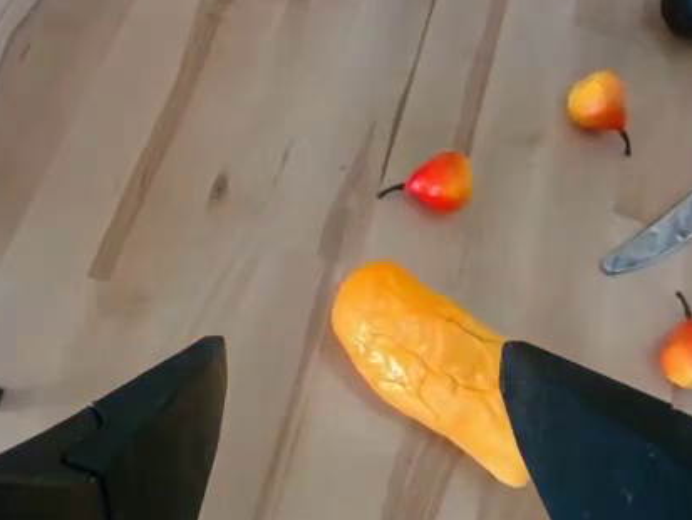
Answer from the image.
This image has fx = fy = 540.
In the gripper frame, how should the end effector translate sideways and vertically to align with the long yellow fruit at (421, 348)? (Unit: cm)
3.3 centimetres right and 5.4 centimetres down.

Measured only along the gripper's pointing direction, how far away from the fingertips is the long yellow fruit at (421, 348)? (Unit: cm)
About 10.4 centimetres.

